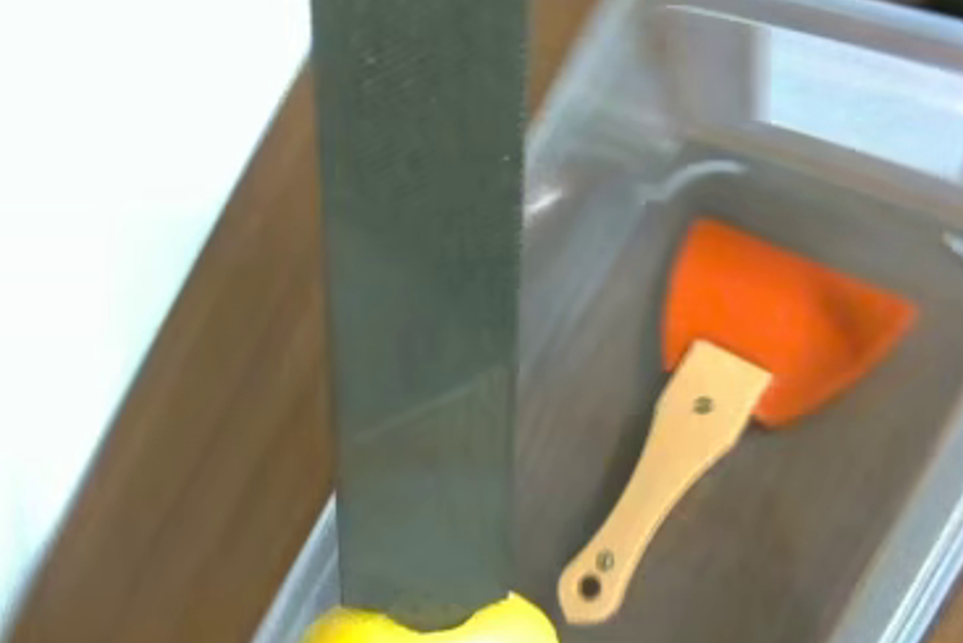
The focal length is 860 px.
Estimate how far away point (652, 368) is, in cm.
38.3
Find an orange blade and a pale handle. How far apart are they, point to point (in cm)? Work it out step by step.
Orange blade: at (759, 303), depth ≈ 35.7 cm
Pale handle: at (707, 402), depth ≈ 35.3 cm
Gap across the image ≈ 4.8 cm
Depth gap = 35.7 - 35.3 = 0.4 cm
Total distance = sqrt(gap across the image^2 + depth gap^2) = sqrt(4.8^2 + 0.4^2) = 4.8 cm
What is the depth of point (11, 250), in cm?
40.7
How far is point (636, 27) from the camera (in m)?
0.316
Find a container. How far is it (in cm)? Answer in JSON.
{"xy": [922, 148], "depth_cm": 31.8}
